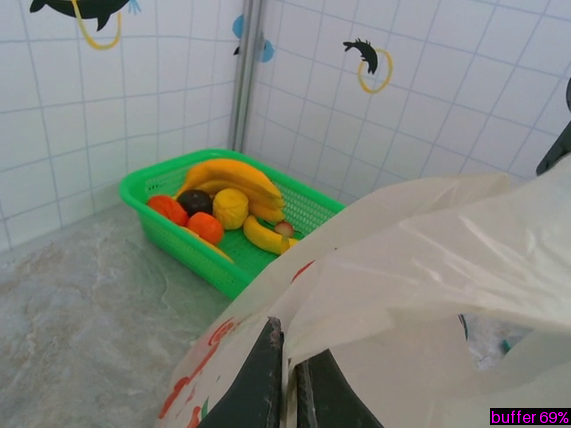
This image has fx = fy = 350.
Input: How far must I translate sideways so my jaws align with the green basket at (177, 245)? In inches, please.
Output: I'd say 6.3 in to the left.
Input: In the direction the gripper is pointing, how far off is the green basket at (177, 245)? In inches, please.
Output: The green basket at (177, 245) is 14.4 in ahead.
